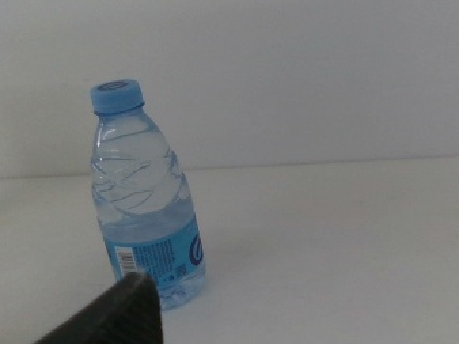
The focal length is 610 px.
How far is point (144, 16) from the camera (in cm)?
61.1
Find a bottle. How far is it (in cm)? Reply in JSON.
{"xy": [141, 195], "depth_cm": 40.7}
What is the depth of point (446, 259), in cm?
46.8
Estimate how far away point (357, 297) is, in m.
0.433
